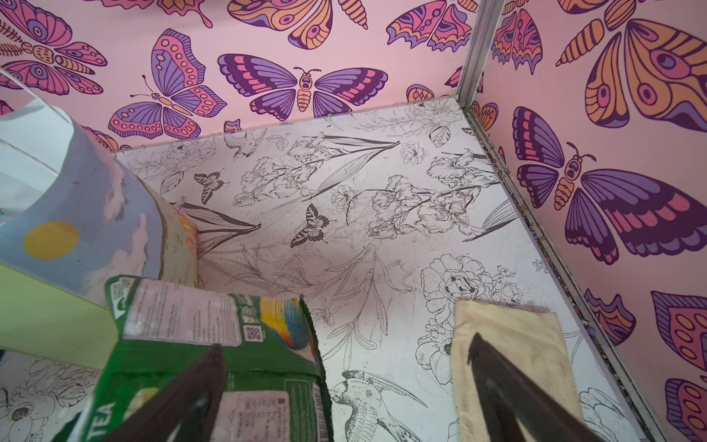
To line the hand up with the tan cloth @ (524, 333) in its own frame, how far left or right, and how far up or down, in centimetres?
right by 22.5, down by 17.9

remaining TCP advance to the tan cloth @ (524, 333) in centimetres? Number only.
16.2

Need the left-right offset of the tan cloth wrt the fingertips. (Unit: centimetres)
right by 22.5

